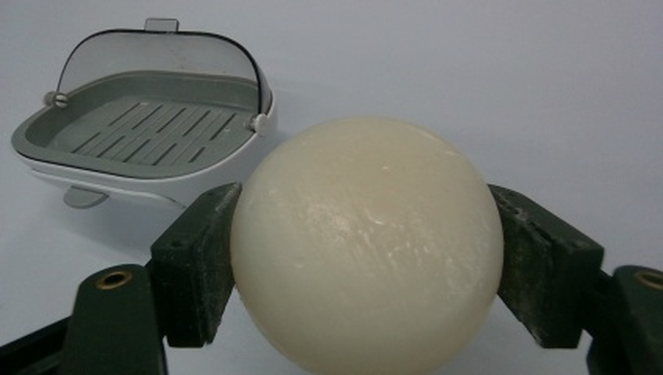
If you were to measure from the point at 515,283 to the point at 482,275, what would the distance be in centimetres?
1.6

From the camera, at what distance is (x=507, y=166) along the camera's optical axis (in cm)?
17.1

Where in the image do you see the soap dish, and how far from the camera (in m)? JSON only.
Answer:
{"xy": [144, 136], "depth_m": 0.176}

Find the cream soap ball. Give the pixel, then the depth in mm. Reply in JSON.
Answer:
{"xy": [368, 242], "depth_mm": 69}

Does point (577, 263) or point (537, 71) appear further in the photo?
point (537, 71)

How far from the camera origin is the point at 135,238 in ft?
0.609

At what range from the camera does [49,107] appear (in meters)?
0.178

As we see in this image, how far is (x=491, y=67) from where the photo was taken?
0.208 metres

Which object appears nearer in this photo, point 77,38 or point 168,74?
point 168,74

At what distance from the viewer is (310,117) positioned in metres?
0.212

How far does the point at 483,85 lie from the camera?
7.95 inches

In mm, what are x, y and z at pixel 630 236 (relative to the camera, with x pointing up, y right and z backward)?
(-21, 129, -144)

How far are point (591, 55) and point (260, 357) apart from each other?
0.244 m

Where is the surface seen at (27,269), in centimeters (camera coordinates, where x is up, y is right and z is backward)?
(-4.5, -16.9, -18.8)

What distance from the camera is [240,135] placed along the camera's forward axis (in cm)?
15.0

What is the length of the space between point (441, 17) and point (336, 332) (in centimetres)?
24.2

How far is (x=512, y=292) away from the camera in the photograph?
0.079 meters

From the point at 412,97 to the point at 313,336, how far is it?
17.2cm

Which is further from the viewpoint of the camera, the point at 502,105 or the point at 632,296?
the point at 502,105
